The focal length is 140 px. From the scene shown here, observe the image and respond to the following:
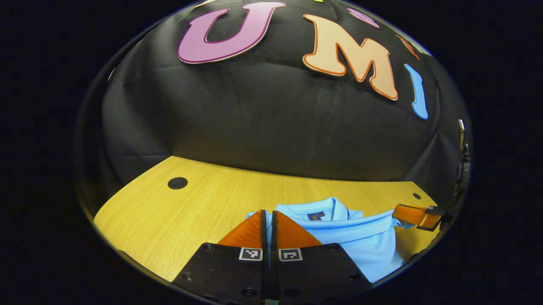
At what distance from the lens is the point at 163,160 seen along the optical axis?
1.134 feet

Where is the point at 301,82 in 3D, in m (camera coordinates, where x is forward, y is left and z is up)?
(0.258, -0.069, 0.186)

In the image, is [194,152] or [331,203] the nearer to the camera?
[331,203]

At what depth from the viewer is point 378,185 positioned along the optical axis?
34.7 cm

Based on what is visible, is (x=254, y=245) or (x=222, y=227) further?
(x=222, y=227)

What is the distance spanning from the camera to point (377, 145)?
30.9cm

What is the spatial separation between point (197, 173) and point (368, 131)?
0.462m

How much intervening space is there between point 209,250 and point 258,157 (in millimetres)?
284

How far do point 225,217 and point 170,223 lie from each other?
0.318 feet

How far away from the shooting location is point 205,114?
11.42 inches

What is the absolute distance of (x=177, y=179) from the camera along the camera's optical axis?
25.6cm

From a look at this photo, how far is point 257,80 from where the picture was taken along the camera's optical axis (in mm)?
259

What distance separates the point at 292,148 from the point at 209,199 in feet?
0.742

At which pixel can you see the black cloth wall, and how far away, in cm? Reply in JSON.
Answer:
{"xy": [271, 127], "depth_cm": 30.3}

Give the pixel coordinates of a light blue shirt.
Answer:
[365,242]

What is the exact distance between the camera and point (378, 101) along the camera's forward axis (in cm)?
25.7

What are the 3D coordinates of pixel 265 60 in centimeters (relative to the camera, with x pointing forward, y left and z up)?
(23.7, 1.2, 24.8)

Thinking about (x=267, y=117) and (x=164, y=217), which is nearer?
(x=164, y=217)

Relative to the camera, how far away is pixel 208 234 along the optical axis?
5.83 inches
